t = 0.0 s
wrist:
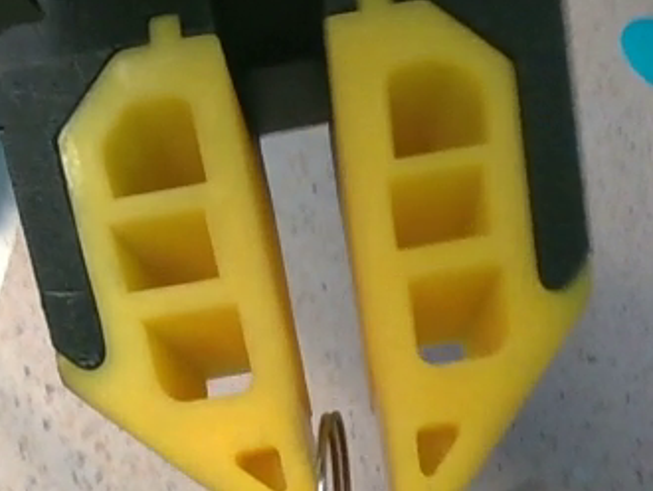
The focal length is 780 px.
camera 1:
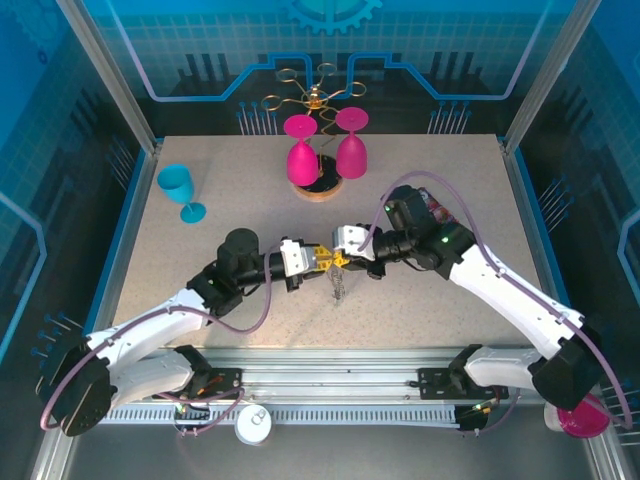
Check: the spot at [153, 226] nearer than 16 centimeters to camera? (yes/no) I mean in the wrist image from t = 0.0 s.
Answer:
Yes
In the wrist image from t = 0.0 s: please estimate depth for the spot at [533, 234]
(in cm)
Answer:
8.7 centimeters
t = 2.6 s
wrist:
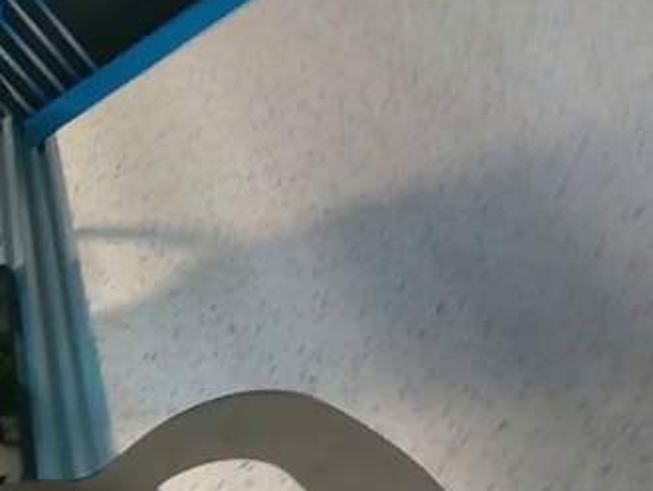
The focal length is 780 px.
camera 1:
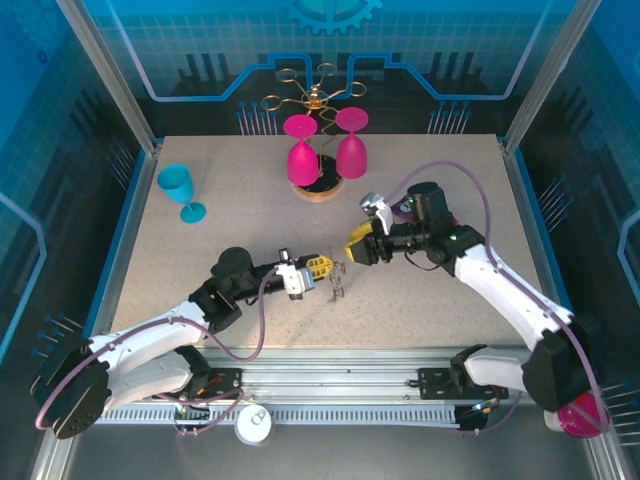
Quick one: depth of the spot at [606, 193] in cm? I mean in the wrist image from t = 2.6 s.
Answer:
38.9 centimeters
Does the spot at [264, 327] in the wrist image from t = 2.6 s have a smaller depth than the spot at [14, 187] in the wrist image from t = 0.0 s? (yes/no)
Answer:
No
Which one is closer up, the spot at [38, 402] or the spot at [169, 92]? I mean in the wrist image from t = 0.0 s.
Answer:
The spot at [169, 92]
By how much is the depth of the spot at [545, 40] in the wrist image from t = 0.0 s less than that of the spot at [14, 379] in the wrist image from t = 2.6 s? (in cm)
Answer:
39.0 centimeters
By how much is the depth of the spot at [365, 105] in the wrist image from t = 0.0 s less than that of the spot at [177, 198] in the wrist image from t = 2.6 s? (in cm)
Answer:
45.1 centimeters
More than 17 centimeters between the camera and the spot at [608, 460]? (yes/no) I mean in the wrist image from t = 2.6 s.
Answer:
Yes
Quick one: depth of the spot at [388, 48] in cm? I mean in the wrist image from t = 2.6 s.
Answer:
53.9 centimeters
